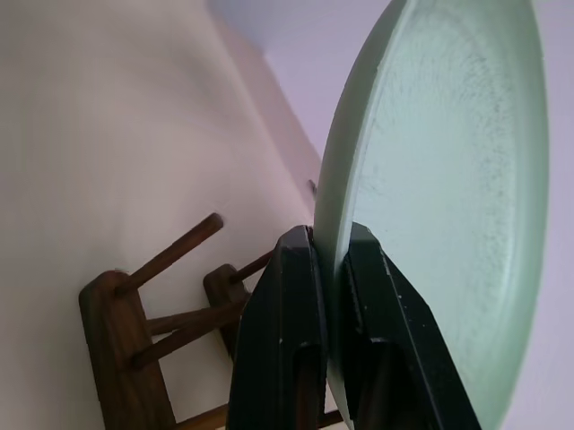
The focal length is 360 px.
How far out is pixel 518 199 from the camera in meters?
0.205

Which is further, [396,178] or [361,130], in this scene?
[396,178]

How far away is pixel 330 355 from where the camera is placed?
0.074 m

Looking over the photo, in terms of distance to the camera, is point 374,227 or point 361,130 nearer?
point 361,130

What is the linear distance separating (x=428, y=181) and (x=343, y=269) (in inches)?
3.53

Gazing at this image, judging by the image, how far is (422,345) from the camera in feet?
0.202

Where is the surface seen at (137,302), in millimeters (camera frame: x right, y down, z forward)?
(-82, 50, 199)

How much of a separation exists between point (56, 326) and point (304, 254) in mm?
165

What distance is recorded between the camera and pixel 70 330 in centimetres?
18.2

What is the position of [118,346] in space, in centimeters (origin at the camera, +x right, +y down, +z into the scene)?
(-8.2, 6.6, 17.6)

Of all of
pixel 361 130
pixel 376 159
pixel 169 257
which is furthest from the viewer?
pixel 169 257

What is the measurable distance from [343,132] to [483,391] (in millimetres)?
164

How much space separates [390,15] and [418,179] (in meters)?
0.071

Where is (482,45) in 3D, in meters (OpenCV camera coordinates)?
(0.089, -0.076, 0.155)

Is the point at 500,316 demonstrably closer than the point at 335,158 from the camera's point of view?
No

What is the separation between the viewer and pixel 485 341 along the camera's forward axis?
0.181m

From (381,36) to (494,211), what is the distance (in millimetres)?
150

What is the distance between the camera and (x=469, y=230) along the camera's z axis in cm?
17.6

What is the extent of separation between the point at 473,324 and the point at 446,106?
0.354 ft

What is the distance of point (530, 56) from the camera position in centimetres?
16.8

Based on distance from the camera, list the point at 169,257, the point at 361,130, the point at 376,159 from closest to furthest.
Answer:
the point at 361,130 → the point at 376,159 → the point at 169,257

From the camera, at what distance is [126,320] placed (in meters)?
0.188

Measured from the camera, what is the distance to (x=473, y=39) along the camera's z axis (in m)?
0.151
